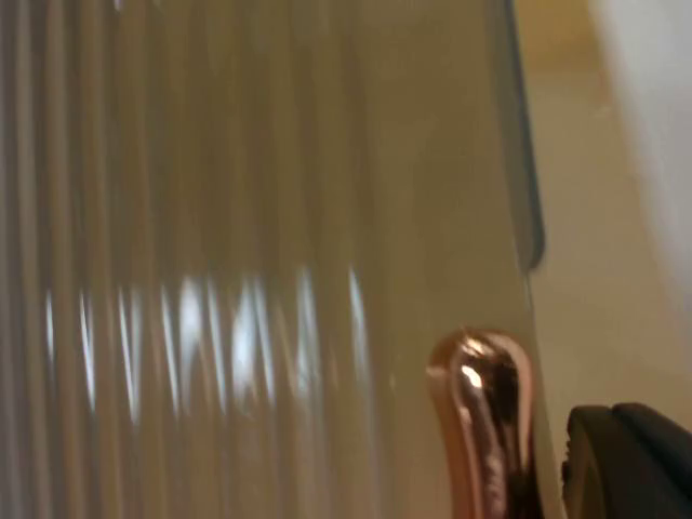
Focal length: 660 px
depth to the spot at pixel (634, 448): 0.10 metres
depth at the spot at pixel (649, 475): 0.09 metres
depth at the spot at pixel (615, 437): 0.10 metres
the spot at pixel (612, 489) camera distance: 0.09 metres
